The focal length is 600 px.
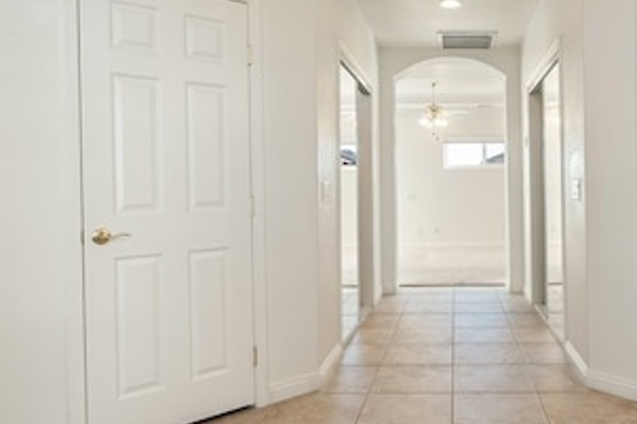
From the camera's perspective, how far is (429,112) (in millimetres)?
8679

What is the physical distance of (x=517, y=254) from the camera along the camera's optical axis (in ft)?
20.0

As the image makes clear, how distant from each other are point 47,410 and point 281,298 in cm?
110

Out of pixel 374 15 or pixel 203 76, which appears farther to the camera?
pixel 374 15

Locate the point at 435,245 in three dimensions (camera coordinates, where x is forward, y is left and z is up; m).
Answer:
(10.27, -2.08, -0.59)

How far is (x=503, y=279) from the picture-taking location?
23.2 feet

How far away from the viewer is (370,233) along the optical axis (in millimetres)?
5824

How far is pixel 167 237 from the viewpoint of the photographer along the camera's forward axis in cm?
297

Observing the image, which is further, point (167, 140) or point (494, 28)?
point (494, 28)

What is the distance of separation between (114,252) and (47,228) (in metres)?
0.27

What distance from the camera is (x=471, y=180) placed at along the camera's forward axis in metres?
10.1

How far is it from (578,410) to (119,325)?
2191mm

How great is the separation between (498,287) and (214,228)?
4.31 meters

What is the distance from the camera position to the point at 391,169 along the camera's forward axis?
6199 mm

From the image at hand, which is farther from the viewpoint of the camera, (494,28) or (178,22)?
(494,28)

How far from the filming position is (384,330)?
189 inches

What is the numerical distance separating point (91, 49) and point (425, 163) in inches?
318

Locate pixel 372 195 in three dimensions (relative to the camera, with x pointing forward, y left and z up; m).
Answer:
(5.82, -0.55, 0.17)

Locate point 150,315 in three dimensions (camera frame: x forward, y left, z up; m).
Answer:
(2.95, 0.72, -0.46)

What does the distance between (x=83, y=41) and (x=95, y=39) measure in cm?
5

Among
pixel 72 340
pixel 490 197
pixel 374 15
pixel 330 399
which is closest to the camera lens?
pixel 72 340

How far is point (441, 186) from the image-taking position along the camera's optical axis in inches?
405

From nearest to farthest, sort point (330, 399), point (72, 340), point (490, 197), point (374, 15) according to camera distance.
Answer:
point (72, 340) → point (330, 399) → point (374, 15) → point (490, 197)
